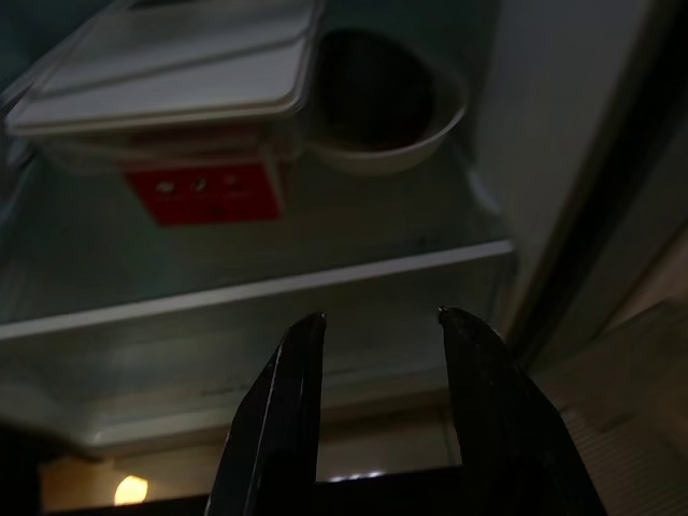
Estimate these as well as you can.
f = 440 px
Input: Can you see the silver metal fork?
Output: No.
